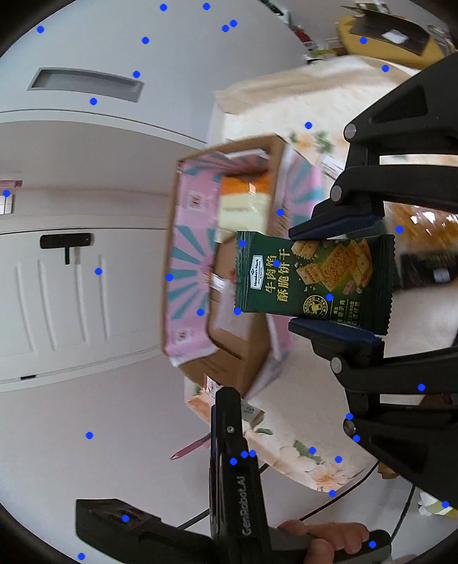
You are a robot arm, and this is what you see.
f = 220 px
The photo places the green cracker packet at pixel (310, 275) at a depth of 11.0 centimetres.
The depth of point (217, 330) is 38.7 centimetres.
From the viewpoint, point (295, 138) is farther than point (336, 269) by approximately 15.1 centimetres.
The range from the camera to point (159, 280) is 122.9 centimetres.
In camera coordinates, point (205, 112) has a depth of 32.2 centimetres.
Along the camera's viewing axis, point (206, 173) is 30.2 centimetres out.
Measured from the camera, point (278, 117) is 26.4 centimetres away.
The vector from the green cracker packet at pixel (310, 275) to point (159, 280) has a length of 123.3 centimetres.
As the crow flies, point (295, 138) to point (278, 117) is 5.6 centimetres.
